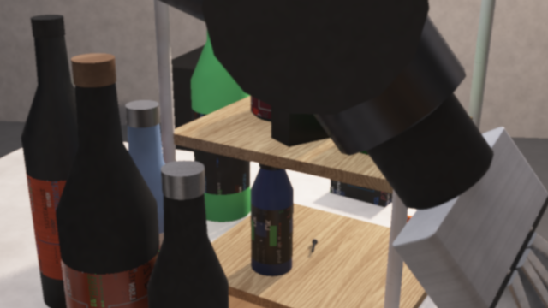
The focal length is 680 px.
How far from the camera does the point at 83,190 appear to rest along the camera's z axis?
47.5 centimetres

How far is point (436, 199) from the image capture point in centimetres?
31.7

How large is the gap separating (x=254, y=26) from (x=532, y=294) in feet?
0.622

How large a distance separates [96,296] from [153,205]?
79 mm

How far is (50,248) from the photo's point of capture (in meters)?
0.673

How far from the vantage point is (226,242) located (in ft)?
2.697

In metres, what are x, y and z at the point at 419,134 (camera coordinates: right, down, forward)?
(0.065, -0.009, 0.308)

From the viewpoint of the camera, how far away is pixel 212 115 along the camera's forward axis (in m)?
0.763

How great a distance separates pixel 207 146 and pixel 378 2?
431 mm

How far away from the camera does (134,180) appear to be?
19.28 inches

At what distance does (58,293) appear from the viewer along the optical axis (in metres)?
0.691

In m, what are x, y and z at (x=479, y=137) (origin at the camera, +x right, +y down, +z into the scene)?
(0.096, -0.008, 0.322)

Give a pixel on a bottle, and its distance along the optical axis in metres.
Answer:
[271, 222], 0.726 metres

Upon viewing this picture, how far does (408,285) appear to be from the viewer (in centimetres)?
73.7
